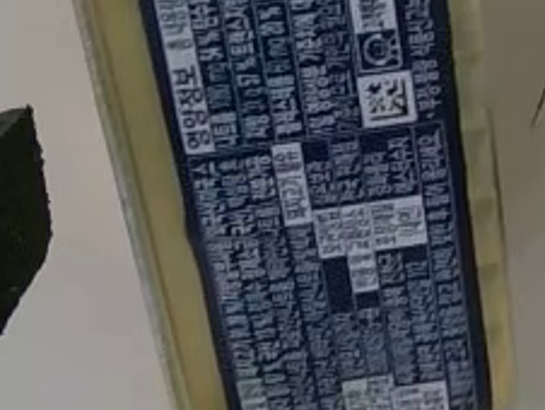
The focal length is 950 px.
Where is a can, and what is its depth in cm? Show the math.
Location: (319, 131)
Endpoints: (113, 160), (481, 92)
Size in pixels = √((481 − 113)² + (160 − 92)²) = 374 px
Actual size ≈ 5.0 cm
Depth = focal length × actual size ÷ size in pixels = 950 × 5.0 ÷ 374 = 12.7 cm
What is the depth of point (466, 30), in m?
0.126
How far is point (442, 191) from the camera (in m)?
0.131
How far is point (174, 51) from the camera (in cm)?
12.2
